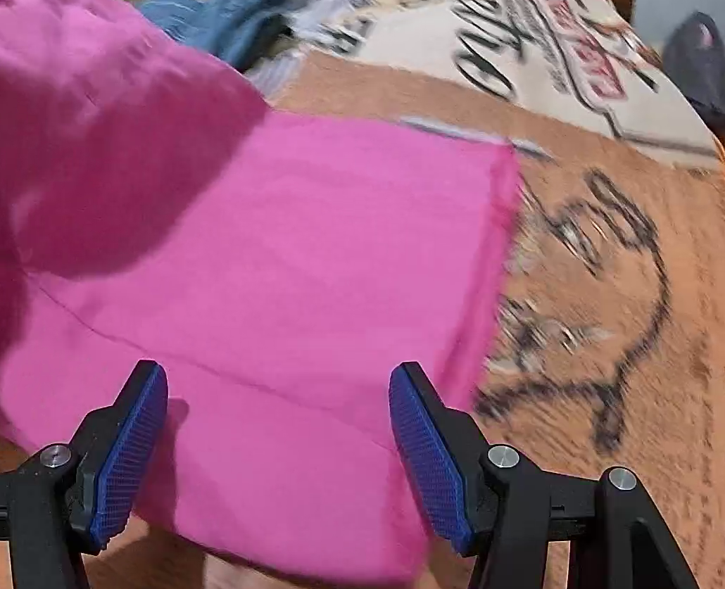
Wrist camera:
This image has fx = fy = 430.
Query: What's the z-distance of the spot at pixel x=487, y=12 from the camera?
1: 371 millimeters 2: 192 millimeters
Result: 1
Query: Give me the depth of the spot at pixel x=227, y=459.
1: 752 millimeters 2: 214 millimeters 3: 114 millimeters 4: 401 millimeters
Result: 3
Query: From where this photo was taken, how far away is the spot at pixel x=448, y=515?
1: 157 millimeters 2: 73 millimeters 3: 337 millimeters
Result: 2
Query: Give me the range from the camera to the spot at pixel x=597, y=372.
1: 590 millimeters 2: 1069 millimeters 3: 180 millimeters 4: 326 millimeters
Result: 3
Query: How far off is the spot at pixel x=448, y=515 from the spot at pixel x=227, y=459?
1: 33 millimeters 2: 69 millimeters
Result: 2
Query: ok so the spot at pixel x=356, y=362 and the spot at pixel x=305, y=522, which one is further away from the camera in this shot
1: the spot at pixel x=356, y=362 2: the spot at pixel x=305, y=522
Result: 1
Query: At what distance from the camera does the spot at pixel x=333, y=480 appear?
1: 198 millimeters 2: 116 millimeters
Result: 2
